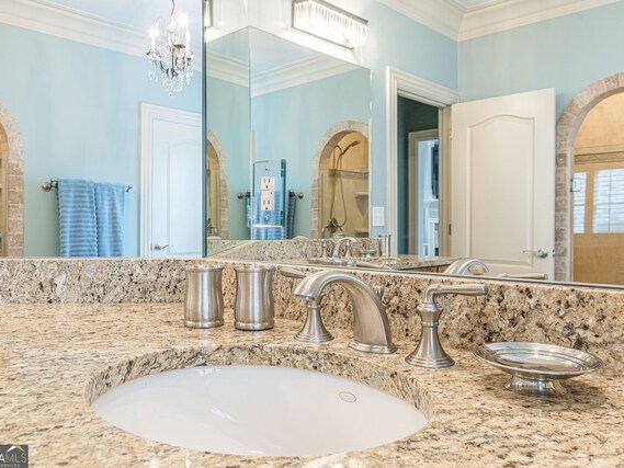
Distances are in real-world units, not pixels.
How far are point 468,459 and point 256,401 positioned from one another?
1.76ft

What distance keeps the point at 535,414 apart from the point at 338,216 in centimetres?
79

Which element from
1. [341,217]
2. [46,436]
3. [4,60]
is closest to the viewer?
[46,436]

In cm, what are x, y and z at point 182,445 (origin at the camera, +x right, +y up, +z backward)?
(-22, -36, -81)

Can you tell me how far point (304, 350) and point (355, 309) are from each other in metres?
0.13

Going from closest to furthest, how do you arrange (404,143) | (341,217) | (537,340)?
(537,340) < (404,143) < (341,217)

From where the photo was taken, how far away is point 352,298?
0.98 metres

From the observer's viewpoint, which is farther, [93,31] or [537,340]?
[93,31]

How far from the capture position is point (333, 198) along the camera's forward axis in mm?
1344

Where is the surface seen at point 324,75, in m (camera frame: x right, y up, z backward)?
(0.04, 0.47, -1.41)

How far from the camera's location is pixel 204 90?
6.09 feet

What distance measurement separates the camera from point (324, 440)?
847 millimetres

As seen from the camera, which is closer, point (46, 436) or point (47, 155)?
point (46, 436)

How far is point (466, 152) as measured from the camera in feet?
3.08

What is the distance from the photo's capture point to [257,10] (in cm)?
163

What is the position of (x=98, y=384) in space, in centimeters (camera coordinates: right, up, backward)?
(-36, -25, -80)

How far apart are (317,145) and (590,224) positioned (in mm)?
816

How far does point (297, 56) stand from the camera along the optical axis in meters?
1.50

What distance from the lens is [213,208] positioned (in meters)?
1.78

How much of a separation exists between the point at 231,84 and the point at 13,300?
3.32 feet

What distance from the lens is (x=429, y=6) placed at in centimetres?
101

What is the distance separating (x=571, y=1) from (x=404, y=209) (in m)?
0.48

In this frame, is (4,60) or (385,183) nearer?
(385,183)
